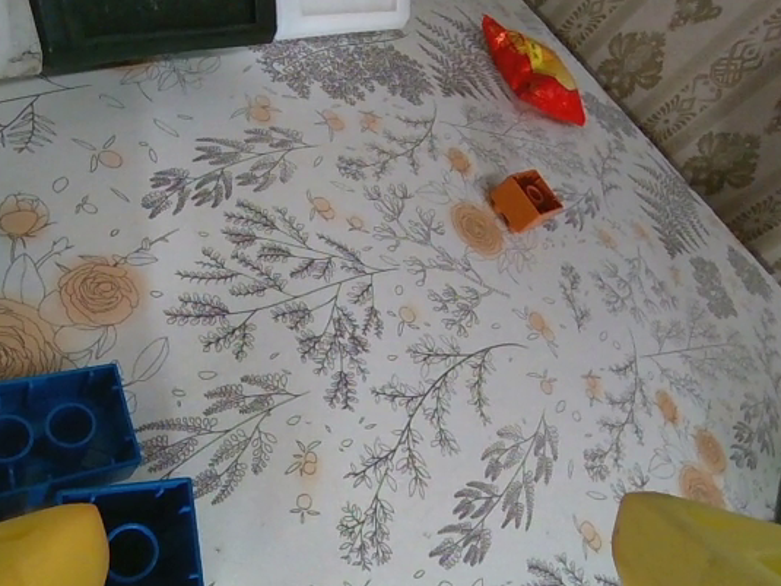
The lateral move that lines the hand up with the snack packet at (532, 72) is 0.143 m to the right.
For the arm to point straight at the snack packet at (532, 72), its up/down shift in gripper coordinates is 0.052 m up.
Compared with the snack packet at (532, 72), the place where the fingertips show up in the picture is lower.
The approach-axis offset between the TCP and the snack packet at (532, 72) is 0.421 m.
